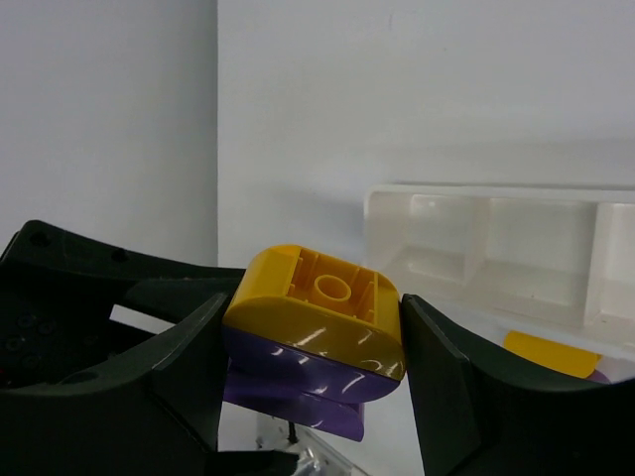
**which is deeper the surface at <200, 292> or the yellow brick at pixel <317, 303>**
The surface at <200, 292> is farther.

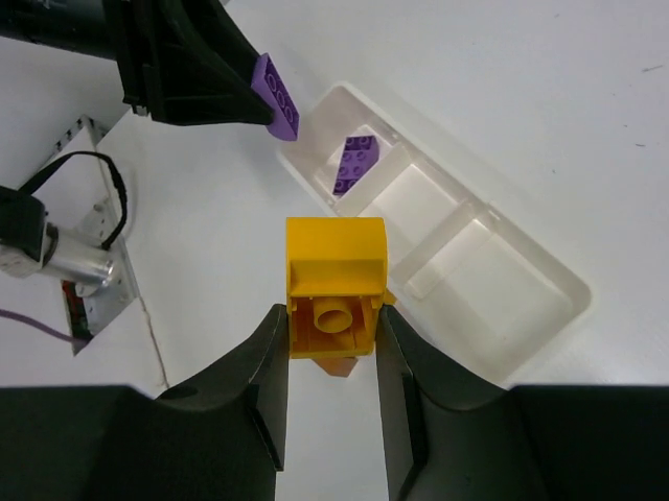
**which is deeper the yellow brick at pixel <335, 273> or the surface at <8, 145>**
The surface at <8, 145> is farther.

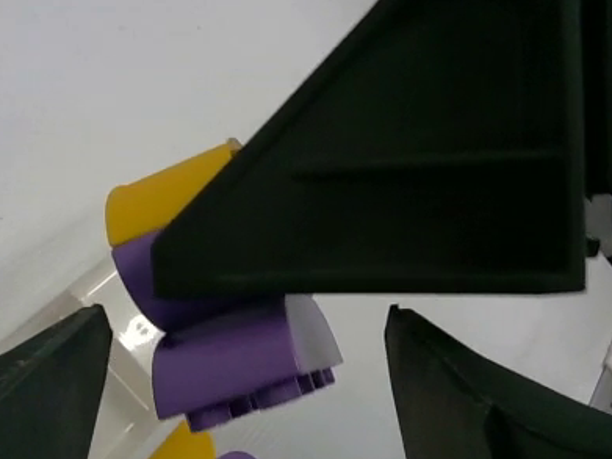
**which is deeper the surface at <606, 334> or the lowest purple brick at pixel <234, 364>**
The surface at <606, 334> is farther.

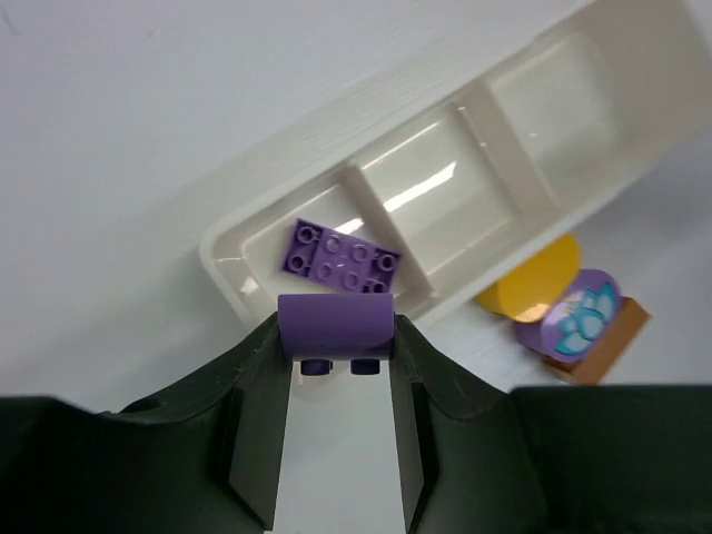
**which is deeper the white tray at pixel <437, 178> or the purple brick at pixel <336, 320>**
The white tray is farther.

